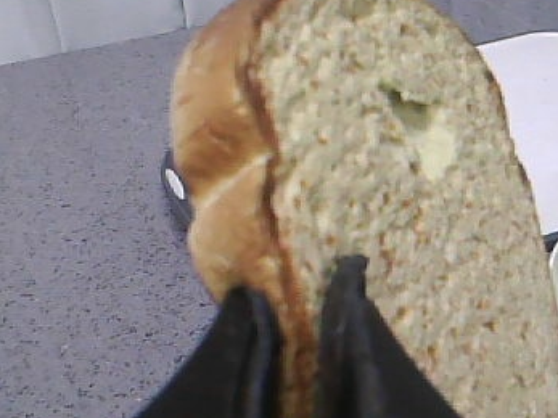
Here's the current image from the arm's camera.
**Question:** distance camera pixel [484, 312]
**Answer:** ~15.6 centimeters

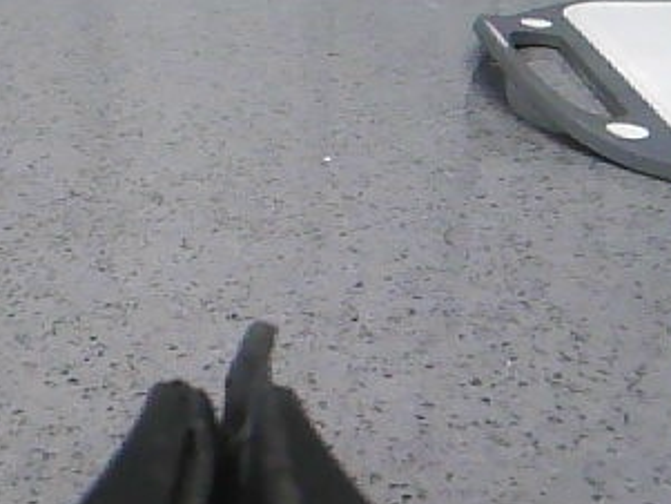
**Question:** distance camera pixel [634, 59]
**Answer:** ~50.1 centimeters

